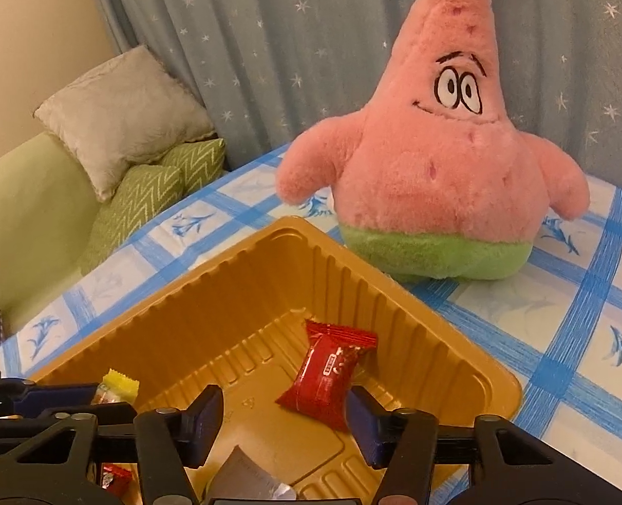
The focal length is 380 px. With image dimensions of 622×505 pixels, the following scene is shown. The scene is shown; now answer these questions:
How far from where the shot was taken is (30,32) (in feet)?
3.099

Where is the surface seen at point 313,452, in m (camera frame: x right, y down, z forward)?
(0.003, 0.121, 0.211)

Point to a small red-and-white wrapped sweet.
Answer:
[115,479]

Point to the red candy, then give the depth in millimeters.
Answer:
(327, 376), 219 millimeters

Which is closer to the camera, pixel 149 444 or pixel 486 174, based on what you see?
pixel 149 444

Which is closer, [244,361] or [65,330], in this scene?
[244,361]

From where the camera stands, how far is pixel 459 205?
0.221 m

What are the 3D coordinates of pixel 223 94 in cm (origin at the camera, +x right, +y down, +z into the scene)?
(-23.9, -45.7, 101.6)

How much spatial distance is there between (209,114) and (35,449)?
114.8cm

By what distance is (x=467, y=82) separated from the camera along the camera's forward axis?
23.4 cm

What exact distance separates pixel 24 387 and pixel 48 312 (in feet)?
0.970

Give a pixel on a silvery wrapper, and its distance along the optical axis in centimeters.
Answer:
(252,476), 19.1 centimeters

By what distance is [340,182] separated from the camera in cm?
27.2

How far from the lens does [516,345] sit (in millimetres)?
240

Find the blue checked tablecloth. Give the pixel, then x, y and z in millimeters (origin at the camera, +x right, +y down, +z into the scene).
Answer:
(594, 317), at (226, 42, 241)

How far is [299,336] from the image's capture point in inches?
11.27

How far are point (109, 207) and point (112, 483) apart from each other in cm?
90.5

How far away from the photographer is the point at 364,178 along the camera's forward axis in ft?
0.819

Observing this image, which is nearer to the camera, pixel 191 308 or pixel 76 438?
pixel 76 438

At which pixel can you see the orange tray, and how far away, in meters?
[466,345], 0.176 meters

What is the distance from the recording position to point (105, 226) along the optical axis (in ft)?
3.031

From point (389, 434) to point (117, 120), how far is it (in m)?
1.117

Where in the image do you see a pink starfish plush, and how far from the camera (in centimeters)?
(435,163), 22.3 centimeters
